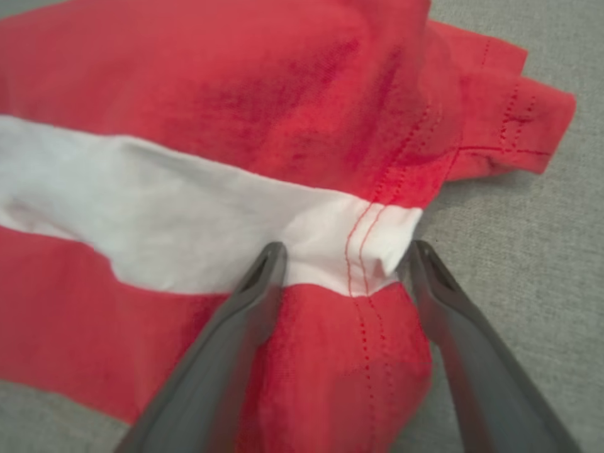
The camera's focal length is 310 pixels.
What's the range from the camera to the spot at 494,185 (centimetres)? Approximately 10.6 centimetres.
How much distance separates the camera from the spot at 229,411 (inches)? Approximately 2.7 inches.
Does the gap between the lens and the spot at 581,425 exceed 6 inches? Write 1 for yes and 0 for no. 0
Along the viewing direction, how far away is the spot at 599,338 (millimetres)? Approximately 81 millimetres.
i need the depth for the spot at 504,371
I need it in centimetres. Approximately 5.8 centimetres.
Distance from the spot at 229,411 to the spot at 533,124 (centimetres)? Approximately 11.9 centimetres.
